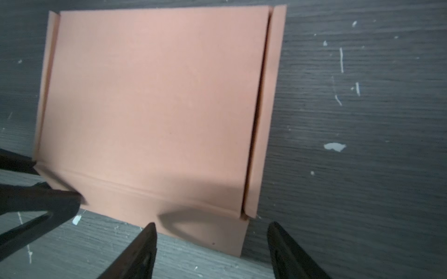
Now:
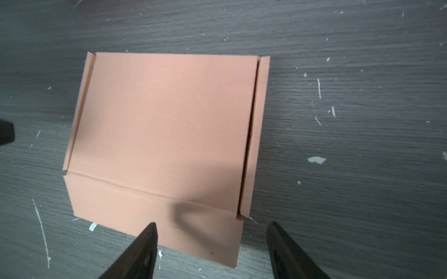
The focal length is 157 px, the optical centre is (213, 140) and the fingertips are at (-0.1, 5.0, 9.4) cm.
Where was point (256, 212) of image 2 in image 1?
[261, 206]
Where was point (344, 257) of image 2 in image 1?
[361, 258]
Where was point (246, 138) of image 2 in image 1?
[253, 121]
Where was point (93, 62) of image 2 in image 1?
[57, 24]
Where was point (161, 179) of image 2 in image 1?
[147, 172]
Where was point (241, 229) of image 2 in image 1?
[245, 228]
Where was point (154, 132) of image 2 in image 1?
[138, 110]
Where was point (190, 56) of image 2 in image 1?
[179, 10]
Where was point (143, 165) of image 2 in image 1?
[125, 152]
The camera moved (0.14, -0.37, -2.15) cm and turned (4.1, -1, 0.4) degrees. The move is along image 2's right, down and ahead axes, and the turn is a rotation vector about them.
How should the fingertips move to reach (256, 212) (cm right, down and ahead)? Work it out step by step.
Same point in image 1: (261, 206)
Lens distortion: small
Corrected for the turn = (261, 206) rotated by (-4.1, 1, -0.4) degrees = (266, 220)
Disparity in x = 266 - 256 = 10 px
Pixels from centre = 266 - 213 = 53 px
Depth = (focal length * move right - pixels from centre * move ahead) / disparity = (157 * 0.14 - 53 * (-2.15)) / 10 = (21.98 - (-113.95)) / 10 = 135.93 / 10 = 13.6 cm
Right of the camera ≈ 3.8 cm
Down from the camera ≈ 5.8 cm
From the fingertips = (right, down, depth) - fingertips = (3.8, 5.8, 13.6) - (-0.1, 5.0, 9.4) = (3.9, 0.8, 4.2) cm
If I closed now, would that point be between the fingertips? no
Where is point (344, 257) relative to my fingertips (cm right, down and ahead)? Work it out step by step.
Same point in image 1: (361, 258)
Lens distortion: small
Corrected for the turn = (361, 258) rotated by (-4.1, 1, -0.4) degrees = (376, 278)
Disparity in x = 376 - 344 = 32 px
Pixels from centre = 376 - 213 = 163 px
Depth = (focal length * move right - pixels from centre * move ahead) / disparity = (157 * 0.14 - 163 * (-2.15)) / 32 = (21.98 - (-350.45)) / 32 = 372.43 / 32 = 11.6 cm
Right of the camera ≈ 9.8 cm
Down from the camera ≈ 8.2 cm
From the fingertips = (right, down, depth) - fingertips = (9.8, 8.2, 11.6) - (-0.1, 5.0, 9.4) = (9.9, 3.2, 2.2) cm
If I closed now, would that point be between the fingertips? no
